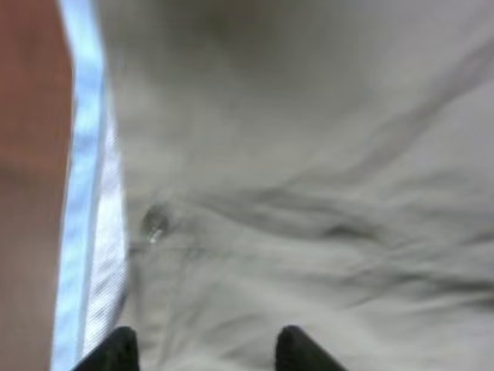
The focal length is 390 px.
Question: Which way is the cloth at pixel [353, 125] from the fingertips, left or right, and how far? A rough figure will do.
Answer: 9 centimetres right, more or less.

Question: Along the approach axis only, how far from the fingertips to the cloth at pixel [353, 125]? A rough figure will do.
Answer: About 16 centimetres.

